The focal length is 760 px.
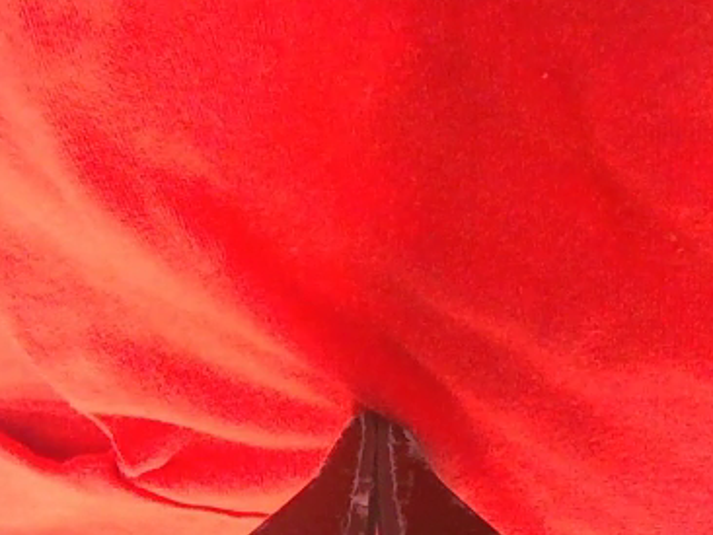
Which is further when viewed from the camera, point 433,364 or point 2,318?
point 2,318

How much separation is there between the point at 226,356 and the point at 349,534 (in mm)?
62

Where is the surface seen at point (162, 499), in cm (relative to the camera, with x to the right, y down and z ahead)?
(-4.7, 5.7, 18.2)

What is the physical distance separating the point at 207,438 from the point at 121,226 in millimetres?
57

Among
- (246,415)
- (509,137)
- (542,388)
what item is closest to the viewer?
(509,137)

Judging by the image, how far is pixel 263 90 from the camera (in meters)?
0.103

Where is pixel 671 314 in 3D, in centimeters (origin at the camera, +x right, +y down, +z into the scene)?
(4.3, 0.6, 10.3)

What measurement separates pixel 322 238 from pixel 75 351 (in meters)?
0.066

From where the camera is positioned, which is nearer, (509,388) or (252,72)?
(252,72)

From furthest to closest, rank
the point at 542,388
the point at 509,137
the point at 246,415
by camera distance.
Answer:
1. the point at 246,415
2. the point at 542,388
3. the point at 509,137

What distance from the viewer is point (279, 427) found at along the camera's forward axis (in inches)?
5.87

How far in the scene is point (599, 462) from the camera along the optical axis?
0.125 meters

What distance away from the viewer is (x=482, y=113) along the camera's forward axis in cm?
9.5

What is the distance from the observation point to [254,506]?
170 millimetres

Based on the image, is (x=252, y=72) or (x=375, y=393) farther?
(x=375, y=393)

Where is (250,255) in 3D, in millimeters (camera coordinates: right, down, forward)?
(-17, -2, 122)

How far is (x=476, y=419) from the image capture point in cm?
13.0

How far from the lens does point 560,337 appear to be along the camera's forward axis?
112 mm

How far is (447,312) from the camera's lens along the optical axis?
0.384ft

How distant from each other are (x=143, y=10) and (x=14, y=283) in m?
0.070

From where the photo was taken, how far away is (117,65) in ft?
0.355

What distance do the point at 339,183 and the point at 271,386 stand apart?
1.96 inches

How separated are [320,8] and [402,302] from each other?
0.046 metres
